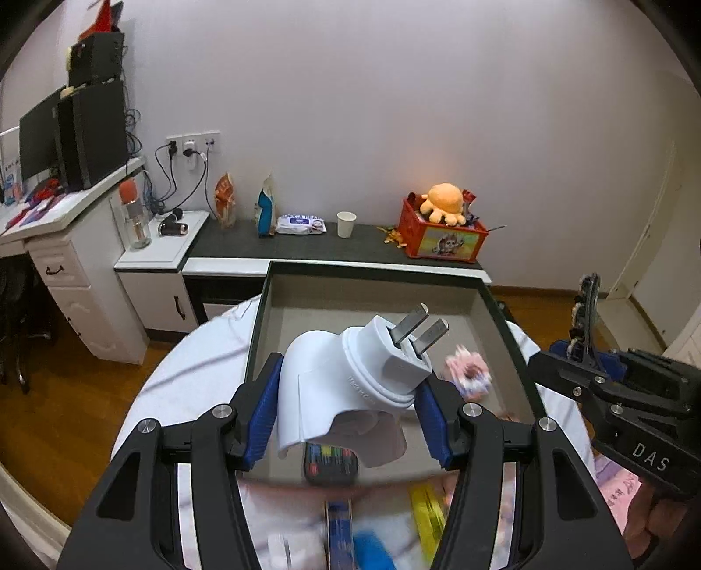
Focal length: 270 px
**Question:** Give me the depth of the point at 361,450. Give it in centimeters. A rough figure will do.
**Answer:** Looks like 10 cm.

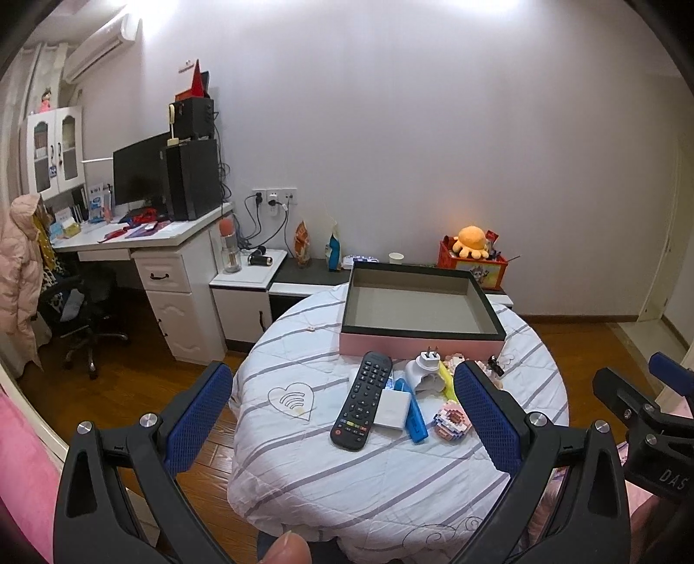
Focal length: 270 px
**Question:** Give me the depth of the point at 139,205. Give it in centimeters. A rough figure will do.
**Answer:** Looks like 127 cm.

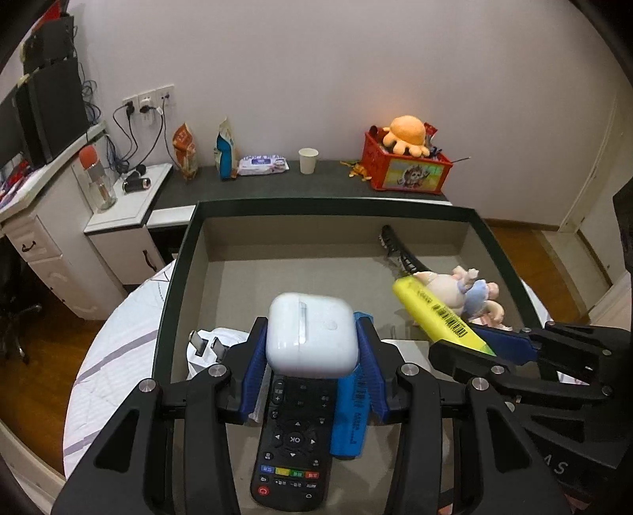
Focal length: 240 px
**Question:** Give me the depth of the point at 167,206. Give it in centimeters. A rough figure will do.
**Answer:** Looks like 74 cm.

